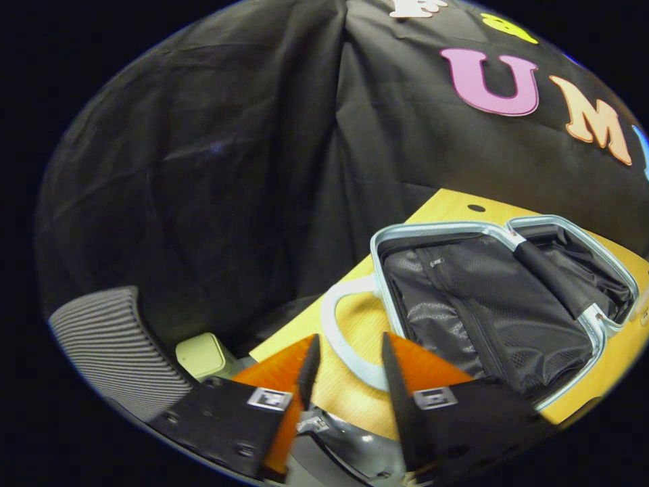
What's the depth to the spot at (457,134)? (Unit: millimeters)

520 mm.

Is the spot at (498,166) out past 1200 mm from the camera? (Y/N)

N.

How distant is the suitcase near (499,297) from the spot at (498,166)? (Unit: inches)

23.1 in.

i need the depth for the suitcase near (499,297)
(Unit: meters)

0.170 m.

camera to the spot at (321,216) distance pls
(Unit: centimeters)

83.6 cm.

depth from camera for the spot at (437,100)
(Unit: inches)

19.2 in.

